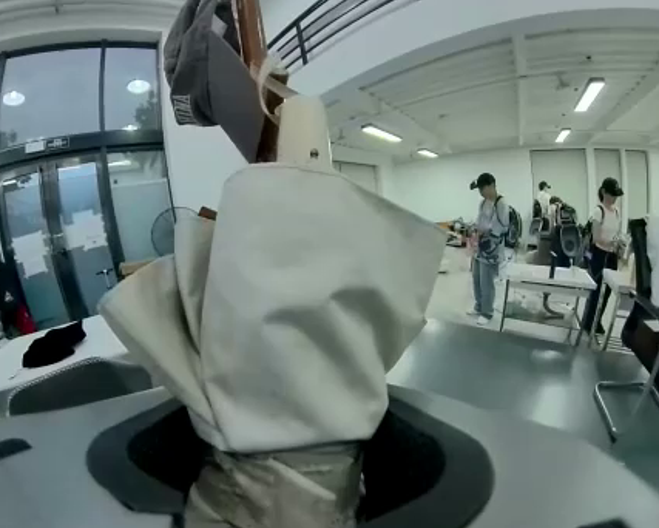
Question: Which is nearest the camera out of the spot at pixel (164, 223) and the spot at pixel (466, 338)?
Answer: The spot at pixel (466, 338).

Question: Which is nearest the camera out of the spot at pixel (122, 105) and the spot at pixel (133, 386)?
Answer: The spot at pixel (133, 386).

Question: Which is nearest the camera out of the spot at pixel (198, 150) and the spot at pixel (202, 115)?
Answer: The spot at pixel (202, 115).

